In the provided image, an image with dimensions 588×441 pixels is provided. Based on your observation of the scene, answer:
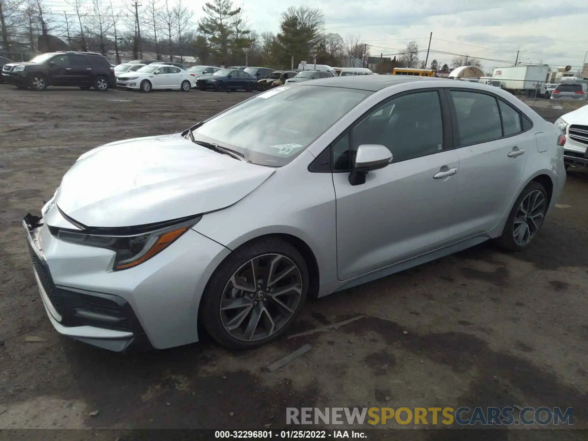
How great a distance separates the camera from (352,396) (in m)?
2.42

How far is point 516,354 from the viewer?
112 inches

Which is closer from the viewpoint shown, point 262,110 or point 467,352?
point 467,352

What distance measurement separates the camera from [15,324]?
9.48ft

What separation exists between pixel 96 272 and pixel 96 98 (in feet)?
58.7

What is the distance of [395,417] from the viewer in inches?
91.0

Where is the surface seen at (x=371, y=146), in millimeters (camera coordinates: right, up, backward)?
(511, 485, -2838)

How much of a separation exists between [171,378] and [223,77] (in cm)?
2635

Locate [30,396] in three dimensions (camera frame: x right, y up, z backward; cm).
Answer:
(-141, -94, -232)

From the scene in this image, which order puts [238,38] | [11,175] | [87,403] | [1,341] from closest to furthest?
[87,403] < [1,341] < [11,175] < [238,38]

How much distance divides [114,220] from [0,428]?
1141 millimetres

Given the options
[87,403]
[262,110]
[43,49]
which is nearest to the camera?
[87,403]

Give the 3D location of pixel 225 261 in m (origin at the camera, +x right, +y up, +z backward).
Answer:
(-0.39, -0.23, -2.47)

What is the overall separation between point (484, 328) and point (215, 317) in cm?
195

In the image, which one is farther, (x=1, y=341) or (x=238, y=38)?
(x=238, y=38)

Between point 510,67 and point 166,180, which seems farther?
point 510,67

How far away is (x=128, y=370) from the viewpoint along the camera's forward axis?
255 cm

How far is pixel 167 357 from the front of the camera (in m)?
2.67

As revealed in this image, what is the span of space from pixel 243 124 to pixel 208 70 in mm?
29590

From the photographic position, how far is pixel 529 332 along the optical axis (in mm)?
3123

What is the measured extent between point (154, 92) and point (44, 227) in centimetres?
2267

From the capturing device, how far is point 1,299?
3.16 metres

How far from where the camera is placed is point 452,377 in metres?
2.61
